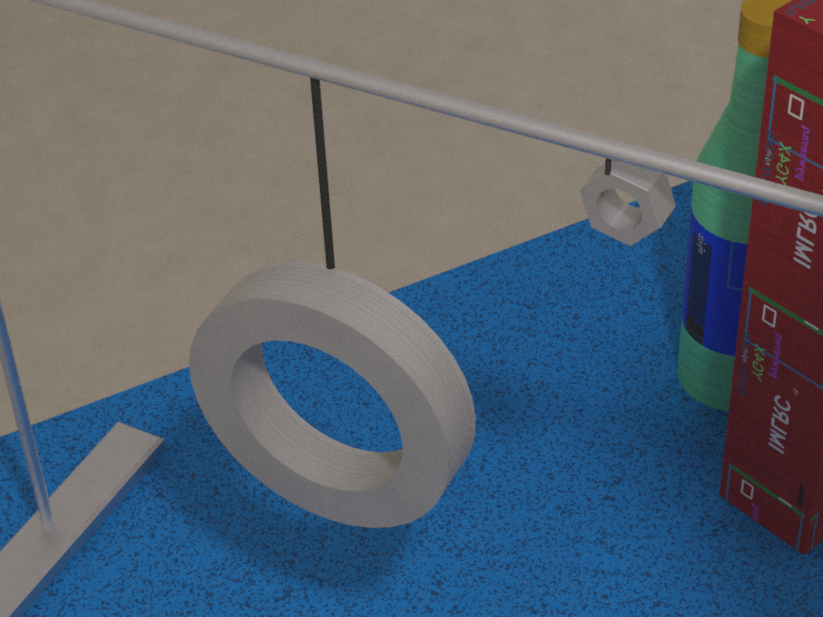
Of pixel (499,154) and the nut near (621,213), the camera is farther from pixel (499,154).
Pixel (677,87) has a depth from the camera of 2718 mm.
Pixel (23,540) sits 890 mm from the camera.
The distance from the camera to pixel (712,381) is 949 mm.
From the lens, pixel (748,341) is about 835 mm away.
